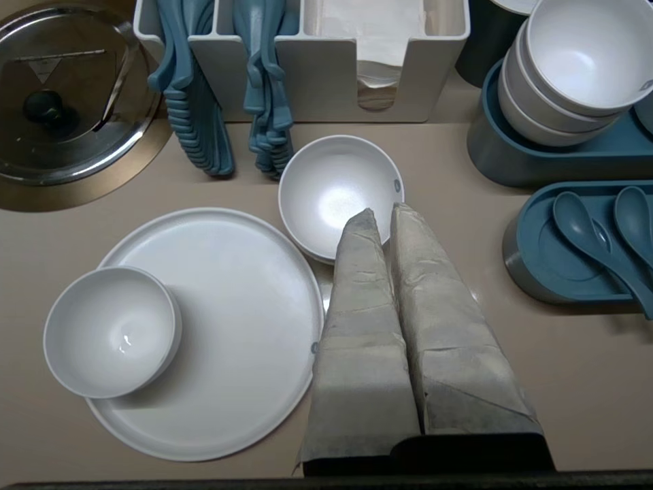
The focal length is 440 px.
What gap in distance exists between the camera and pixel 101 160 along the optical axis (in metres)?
0.510

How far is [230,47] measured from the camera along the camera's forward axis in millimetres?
385

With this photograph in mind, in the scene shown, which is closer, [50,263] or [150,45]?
[150,45]

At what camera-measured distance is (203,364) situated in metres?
0.449

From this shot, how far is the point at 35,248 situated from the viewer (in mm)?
493

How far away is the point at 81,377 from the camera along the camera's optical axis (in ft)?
1.345

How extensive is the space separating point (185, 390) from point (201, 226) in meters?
0.169

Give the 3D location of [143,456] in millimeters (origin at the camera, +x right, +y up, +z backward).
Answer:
(-177, -206, -434)

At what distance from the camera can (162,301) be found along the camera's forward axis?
0.437m

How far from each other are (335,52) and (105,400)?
1.298 ft

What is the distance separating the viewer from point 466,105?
51.1 cm

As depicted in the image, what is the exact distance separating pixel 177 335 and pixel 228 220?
0.440 ft

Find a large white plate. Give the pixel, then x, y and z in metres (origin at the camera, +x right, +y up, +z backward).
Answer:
[237, 299], at (-0.093, -0.056, -0.463)

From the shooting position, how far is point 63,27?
0.558m

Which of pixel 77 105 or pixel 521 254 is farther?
pixel 77 105

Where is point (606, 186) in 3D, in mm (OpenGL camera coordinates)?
(283, 59, -426)

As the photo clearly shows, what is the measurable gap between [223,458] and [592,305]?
1.331 feet
